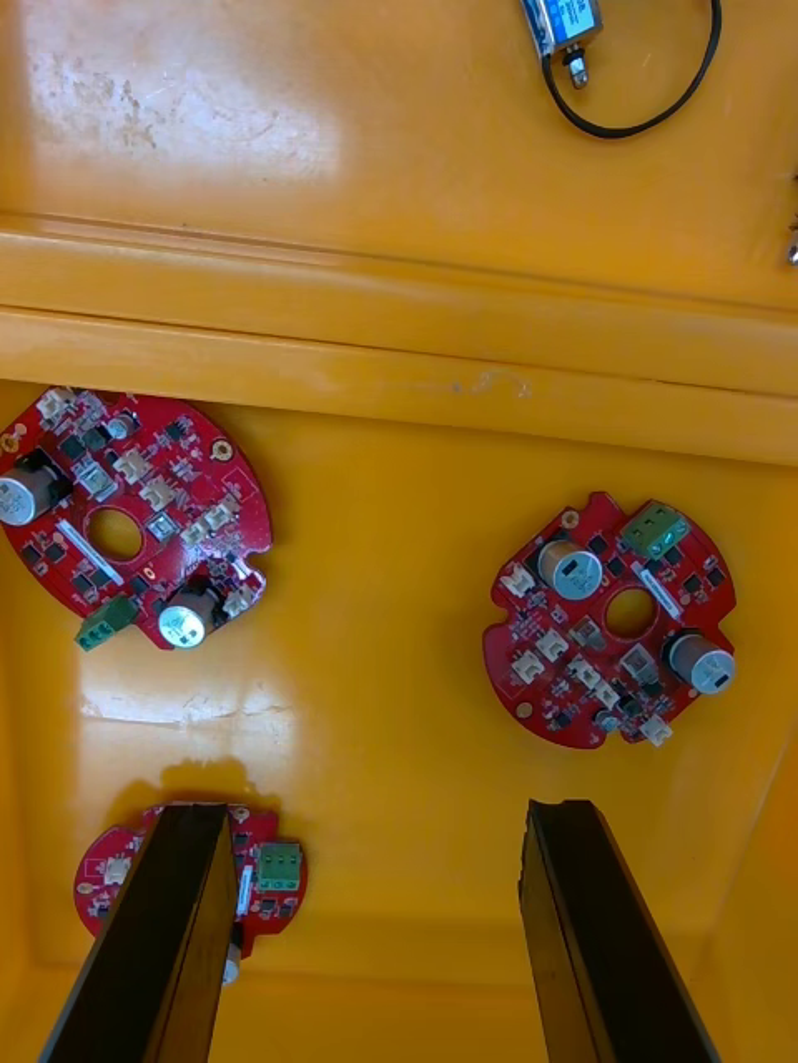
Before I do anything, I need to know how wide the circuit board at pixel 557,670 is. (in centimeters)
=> Roughly 9.1 centimeters.
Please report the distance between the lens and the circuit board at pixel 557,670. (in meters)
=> Roughly 0.224 meters.
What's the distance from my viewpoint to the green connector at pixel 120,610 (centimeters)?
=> Roughly 21.8 centimeters.
